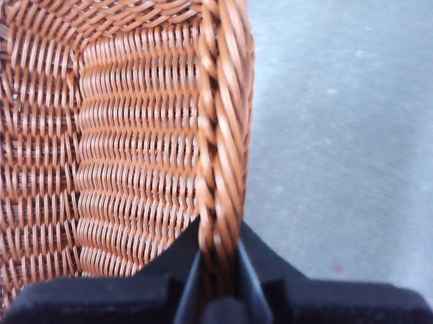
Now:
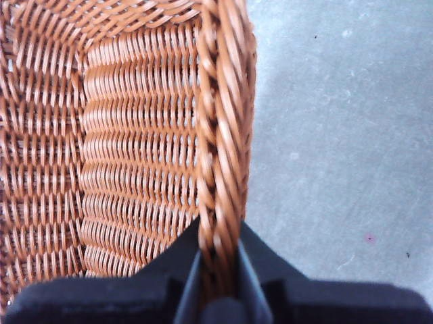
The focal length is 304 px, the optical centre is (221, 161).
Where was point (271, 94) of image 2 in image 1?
[263, 132]
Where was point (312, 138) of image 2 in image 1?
[297, 176]
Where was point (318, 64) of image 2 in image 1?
[306, 113]
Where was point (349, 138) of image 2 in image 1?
[327, 180]
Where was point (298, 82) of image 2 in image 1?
[288, 125]
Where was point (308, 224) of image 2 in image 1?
[288, 252]
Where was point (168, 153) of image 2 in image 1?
moved
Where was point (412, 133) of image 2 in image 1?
[379, 183]
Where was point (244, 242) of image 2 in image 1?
on the gripper
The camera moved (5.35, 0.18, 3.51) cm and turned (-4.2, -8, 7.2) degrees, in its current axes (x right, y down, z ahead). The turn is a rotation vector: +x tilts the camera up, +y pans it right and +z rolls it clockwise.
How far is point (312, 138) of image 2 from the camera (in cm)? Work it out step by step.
In image 1: (297, 176)
Lens distortion: small
Corrected for the turn = (297, 176) rotated by (4.2, 8, -7.2) degrees = (344, 141)
Shift in x = 344 - 312 = 32 px
Pixels from centre = 344 - 221 = 123 px
Depth = (focal length × move right - pixels from centre × move ahead) / shift = (304 × 5.35 - 123 × 3.51) / 32 = (1626.4 - 431.73) / 32 = 1194.67 / 32 = 37.3 cm
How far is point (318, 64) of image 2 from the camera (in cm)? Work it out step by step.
In image 1: (306, 113)
Lens distortion: small
Corrected for the turn = (306, 113) rotated by (4.2, 8, -7.2) degrees = (347, 73)
Shift in x = 347 - 318 = 29 px
Pixels from centre = 347 - 221 = 126 px
Depth = (focal length × move right - pixels from centre × move ahead) / shift = (304 × 5.35 - 126 × 3.51) / 29 = (1626.4 - 442.26) / 29 = 1184.14 / 29 = 40.8 cm
